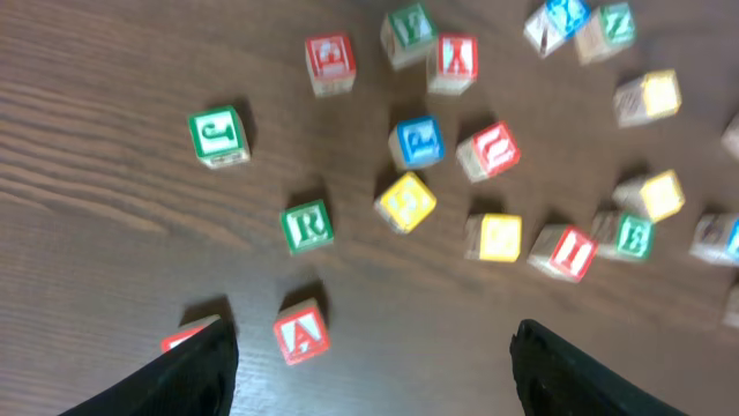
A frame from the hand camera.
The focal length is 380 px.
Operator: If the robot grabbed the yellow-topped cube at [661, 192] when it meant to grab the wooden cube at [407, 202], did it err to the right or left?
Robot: right
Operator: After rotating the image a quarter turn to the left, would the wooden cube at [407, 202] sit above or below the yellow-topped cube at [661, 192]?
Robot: below
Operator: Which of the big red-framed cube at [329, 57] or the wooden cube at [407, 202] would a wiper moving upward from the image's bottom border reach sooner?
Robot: the wooden cube
